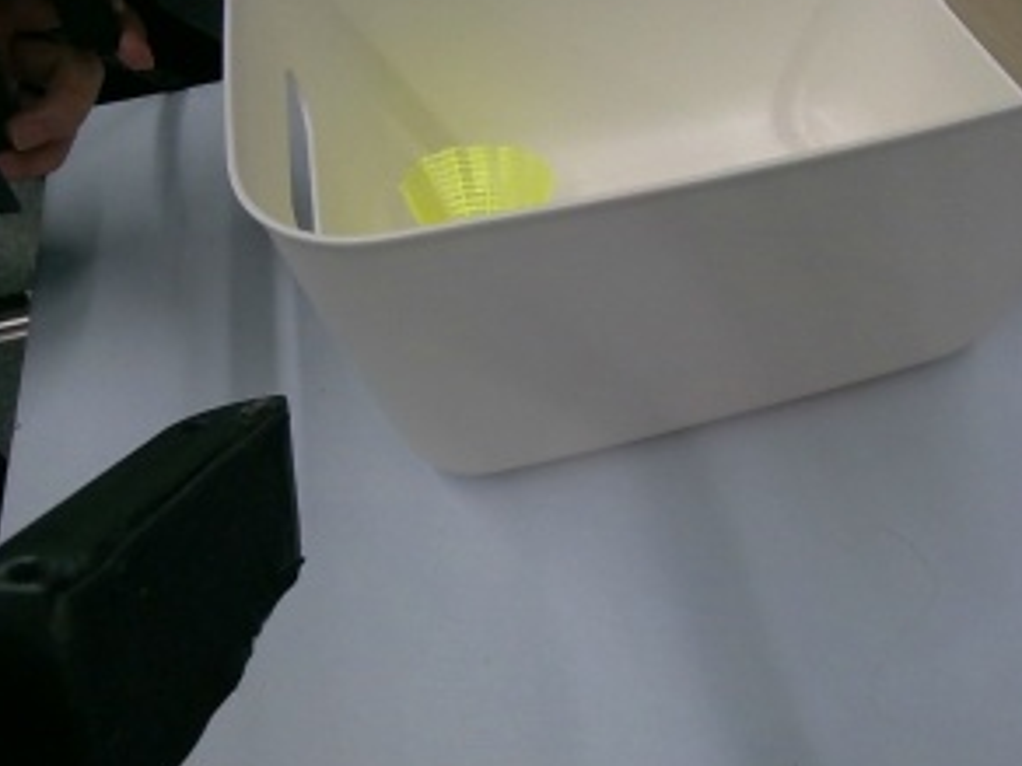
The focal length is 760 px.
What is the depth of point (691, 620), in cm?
26.2
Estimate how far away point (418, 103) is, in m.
0.339
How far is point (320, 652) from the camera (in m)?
0.262
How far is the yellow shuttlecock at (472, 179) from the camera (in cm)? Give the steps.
True size ≈ 6.1 cm
Edges: (400, 191), (549, 168)
Size in pixels = sqrt((549 - 400)^2 + (191 - 168)^2) = 151 px
Distance from the camera = focal length * true size / size in pixels = 760 * 6.1 / 151 = 30.7 cm
